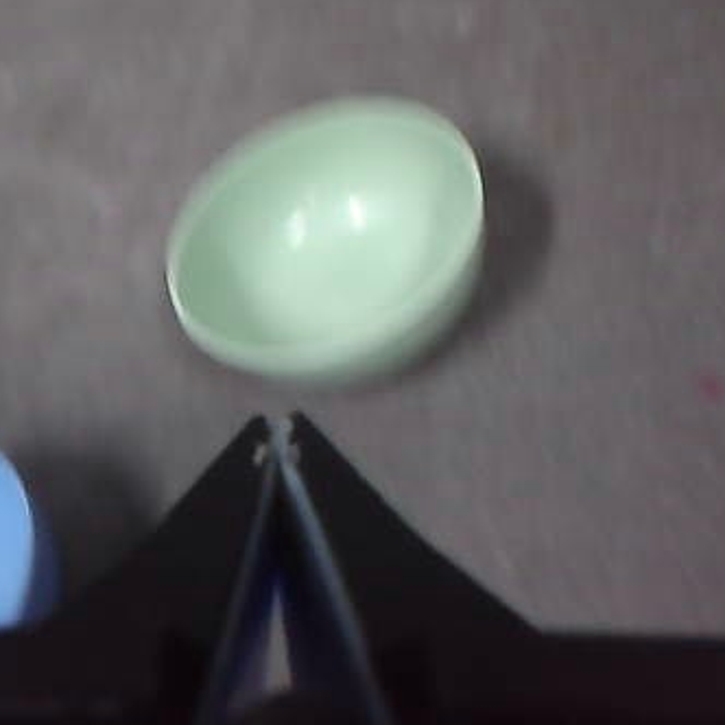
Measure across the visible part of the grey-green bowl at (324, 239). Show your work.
Physical size ≈ 13.3 cm
Edges: (167, 266), (485, 220)
Apparent size = √((485 - 167)² + (266 - 220)²) = 321 px
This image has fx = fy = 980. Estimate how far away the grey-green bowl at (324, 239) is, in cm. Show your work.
Distance = focal length · physical size / apparent size = 980 · 13.3 / 321 = 40.6 cm
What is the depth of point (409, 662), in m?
0.066
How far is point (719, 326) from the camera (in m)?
0.360
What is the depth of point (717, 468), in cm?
32.8
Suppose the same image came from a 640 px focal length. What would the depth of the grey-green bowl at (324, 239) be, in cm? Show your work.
Distance = focal length · physical size / apparent size = 640 · 13.3 / 321 = 26.5 cm
